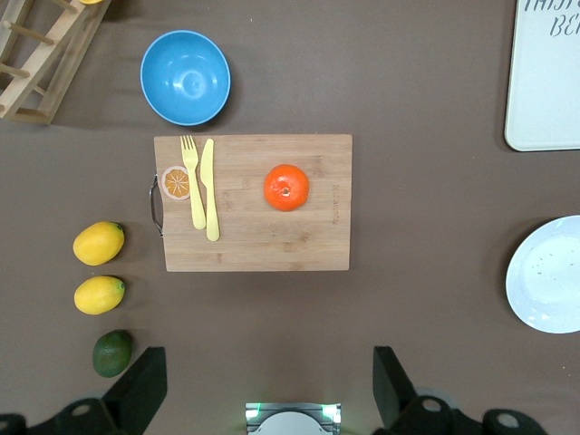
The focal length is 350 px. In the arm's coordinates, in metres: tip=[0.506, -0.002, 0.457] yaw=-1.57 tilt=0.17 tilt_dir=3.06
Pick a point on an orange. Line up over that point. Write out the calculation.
Orange: pixel (286, 185)
Spot straight below the gripper: (289, 196)
Gap right in the picture ≈ -0.004 m
Gap up in the picture ≈ 0.017 m
Picture right, in the arm's axes = (cos(yaw), sin(yaw)) = (cos(-1.57), sin(-1.57)) = (0.001, -1.000)
Picture up, in the arm's axes = (-sin(yaw), cos(yaw)) = (1.000, 0.001)
Move = gap right × picture right + gap up × picture up = -0.004 × (0.001, -1.000) + 0.017 × (1.000, 0.001) = (0.017, 0.004) m
New position = tip + move = (0.506, -0.002) + (0.017, 0.004) = (0.523, 0.002) m
Distance to move = √(0.017² + 0.004²) = 0.017 m
Lined up already (within 0.02 m)? 0.017 < 0.02, so yes
